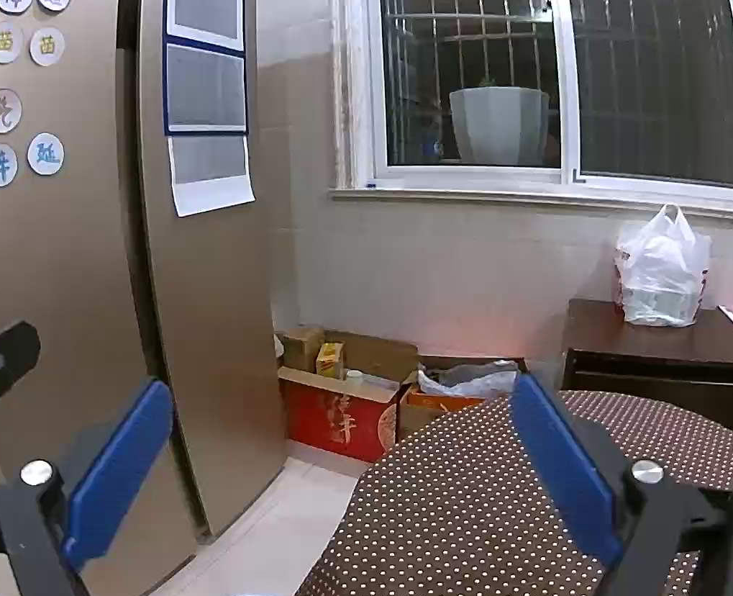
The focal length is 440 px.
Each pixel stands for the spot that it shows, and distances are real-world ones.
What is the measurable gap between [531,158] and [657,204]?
0.497 metres

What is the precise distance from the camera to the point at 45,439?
66.3 centimetres

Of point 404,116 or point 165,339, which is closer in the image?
point 165,339

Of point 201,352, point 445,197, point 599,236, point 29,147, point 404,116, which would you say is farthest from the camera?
point 404,116

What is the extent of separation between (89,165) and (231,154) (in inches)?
17.29

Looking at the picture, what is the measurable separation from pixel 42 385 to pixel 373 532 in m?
0.661

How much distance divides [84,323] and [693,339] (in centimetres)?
141.1

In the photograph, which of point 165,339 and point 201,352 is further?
point 201,352

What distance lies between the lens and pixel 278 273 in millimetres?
1792

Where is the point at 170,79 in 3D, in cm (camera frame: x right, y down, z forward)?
(-43.7, -48.4, 83.5)

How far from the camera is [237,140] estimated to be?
1.086 m

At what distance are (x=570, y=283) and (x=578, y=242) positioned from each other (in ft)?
0.445

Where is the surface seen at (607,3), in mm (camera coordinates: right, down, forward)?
(828, -944, 1067)

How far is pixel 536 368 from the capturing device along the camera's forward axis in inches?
56.30

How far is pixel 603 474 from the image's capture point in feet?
0.252

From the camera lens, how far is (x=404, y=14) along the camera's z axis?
142.0 cm

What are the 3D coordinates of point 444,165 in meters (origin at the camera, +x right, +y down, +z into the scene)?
(0.289, -0.480, 1.555)

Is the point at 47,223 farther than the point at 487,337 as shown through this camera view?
No

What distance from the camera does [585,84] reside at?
1.199 m

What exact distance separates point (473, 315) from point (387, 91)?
882mm

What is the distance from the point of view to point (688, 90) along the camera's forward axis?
1.048 meters

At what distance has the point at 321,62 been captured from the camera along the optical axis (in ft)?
4.752

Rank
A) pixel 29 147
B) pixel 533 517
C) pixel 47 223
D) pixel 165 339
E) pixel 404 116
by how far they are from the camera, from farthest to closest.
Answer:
pixel 404 116
pixel 165 339
pixel 47 223
pixel 29 147
pixel 533 517
